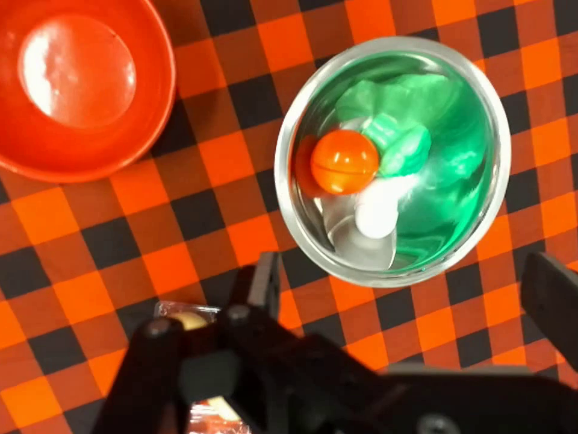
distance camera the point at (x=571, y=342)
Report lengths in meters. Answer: Estimated at 0.127 metres.
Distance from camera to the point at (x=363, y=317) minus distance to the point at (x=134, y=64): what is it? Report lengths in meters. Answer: That's about 0.082 metres.
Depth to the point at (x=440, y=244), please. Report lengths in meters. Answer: Somewhere near 0.378 metres.
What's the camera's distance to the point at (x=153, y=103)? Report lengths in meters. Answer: I'd estimate 0.353 metres.
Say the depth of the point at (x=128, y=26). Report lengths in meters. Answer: I'd estimate 0.354 metres.
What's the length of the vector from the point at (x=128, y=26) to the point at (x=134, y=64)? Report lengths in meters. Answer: About 0.030 metres.
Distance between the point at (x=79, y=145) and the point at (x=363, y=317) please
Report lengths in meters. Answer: roughly 0.308 metres
